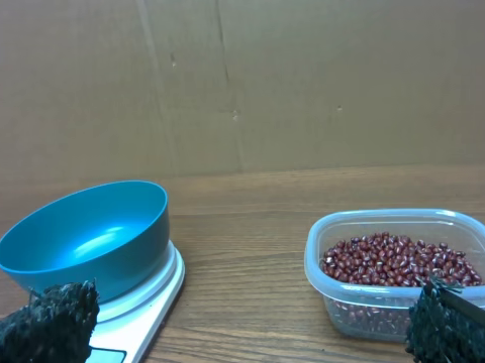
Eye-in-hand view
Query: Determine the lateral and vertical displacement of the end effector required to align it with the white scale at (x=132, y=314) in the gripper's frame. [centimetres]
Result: The in-plane displacement from the gripper axis to the white scale at (x=132, y=314) amounts to 12.4 cm to the left and 17.9 cm down.
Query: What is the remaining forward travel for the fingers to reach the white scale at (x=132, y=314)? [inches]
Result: Around 6.3 in to go.
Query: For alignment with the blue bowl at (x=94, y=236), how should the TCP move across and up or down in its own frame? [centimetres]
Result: The in-plane displacement from the gripper axis to the blue bowl at (x=94, y=236) amounts to 20.8 cm to the left and 16.3 cm down.
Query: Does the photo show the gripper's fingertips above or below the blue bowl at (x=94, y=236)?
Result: The gripper's fingertips appear below the blue bowl at (x=94, y=236) in the photo.
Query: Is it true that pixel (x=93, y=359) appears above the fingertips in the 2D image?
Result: No.
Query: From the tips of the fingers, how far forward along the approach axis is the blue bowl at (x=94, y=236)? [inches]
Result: 10.6 in in the pointing direction.
